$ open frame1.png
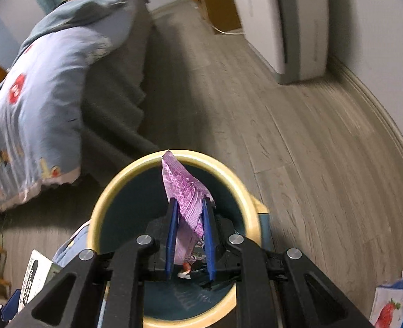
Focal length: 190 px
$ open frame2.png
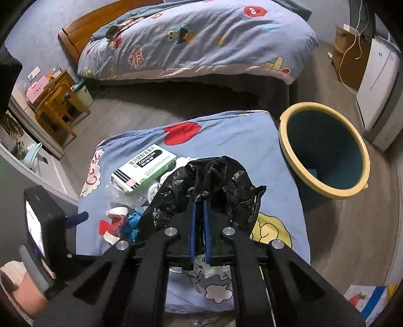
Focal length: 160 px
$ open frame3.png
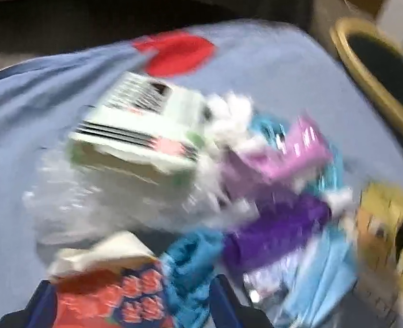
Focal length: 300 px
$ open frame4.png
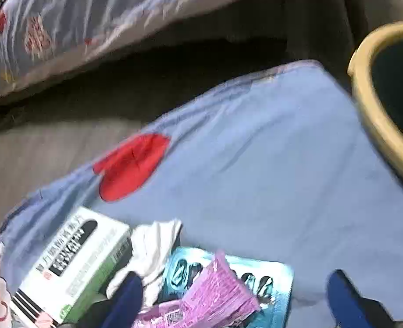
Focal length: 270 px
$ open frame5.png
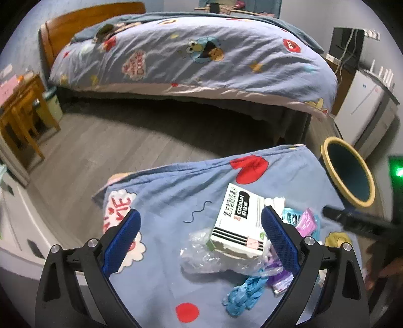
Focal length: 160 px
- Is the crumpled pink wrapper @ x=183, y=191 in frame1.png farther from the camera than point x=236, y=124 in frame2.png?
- No.
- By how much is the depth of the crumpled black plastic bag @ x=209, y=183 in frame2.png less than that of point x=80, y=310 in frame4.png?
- 2.1 inches.
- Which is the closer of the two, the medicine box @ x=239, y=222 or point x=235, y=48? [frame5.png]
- The medicine box @ x=239, y=222.
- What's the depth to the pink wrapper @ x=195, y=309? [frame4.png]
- About 6.2 inches.
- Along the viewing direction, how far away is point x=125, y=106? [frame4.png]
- About 29.8 inches.
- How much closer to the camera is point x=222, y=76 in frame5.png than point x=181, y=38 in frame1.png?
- 25.0 inches.
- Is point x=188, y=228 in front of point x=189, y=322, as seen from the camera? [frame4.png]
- No.
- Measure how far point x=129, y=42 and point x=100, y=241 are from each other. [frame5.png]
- About 32.8 inches.
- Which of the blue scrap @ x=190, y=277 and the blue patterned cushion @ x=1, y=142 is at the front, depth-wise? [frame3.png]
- The blue scrap.
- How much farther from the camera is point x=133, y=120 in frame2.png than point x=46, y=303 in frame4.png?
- 26.2 inches.
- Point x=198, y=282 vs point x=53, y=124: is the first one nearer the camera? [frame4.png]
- Yes.
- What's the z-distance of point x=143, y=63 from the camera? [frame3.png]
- About 11.2 inches.
